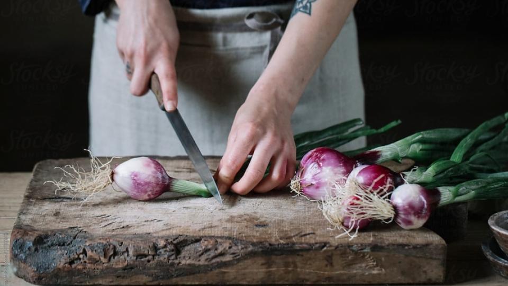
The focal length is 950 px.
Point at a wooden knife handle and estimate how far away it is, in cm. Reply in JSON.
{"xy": [156, 90], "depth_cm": 137.0}
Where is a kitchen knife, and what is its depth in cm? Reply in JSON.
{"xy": [187, 140], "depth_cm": 129.2}
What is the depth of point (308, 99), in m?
1.598
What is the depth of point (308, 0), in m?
1.395
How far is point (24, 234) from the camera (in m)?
1.153
